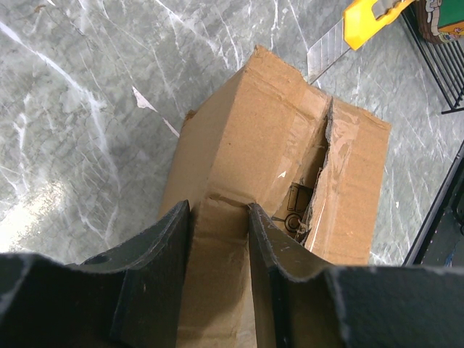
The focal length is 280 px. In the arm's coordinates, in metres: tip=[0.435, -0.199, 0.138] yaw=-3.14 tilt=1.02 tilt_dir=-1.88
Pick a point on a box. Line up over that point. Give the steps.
Box: at (254, 143)
Going straight down, the gripper lands at: (219, 209)
Gap right in the picture ≈ 0.012 m
Gap up in the picture ≈ 0.034 m
Picture right, in the arm's axes = (cos(yaw), sin(yaw)) = (cos(-3.14), sin(-3.14)) = (-1.000, -0.002)
Picture up, in the arm's axes = (-sin(yaw), cos(yaw)) = (0.002, -1.000)
Move = gap right × picture right + gap up × picture up = 0.012 × (-1.000, -0.002) + 0.034 × (0.002, -1.000) = (-0.012, -0.034) m
New position = tip + move = (0.435, -0.199) + (-0.012, -0.034) = (0.423, -0.233) m
Distance to move = √((-0.012)² + (-0.034)²) = 0.036 m
Lined up to begin with (within 0.02 m)? 0.036 ≥ 0.02, so no
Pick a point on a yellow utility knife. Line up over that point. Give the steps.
Yellow utility knife: at (366, 16)
Going straight down, the gripper lands at: (219, 209)
Gap right in the picture ≈ 0.065 m
Gap up in the picture ≈ 0.104 m
Picture right, in the arm's axes = (cos(yaw), sin(yaw)) = (cos(-3.14), sin(-3.14)) = (-1.000, -0.002)
Picture up, in the arm's axes = (-sin(yaw), cos(yaw)) = (0.002, -1.000)
Move = gap right × picture right + gap up × picture up = 0.065 × (-1.000, -0.002) + 0.104 × (0.002, -1.000) = (-0.065, -0.104) m
New position = tip + move = (0.435, -0.199) + (-0.065, -0.104) = (0.370, -0.303) m
Distance to move = √((-0.065)² + (-0.104)²) = 0.123 m
Lined up to begin with (within 0.02 m)? 0.123 ≥ 0.02, so no
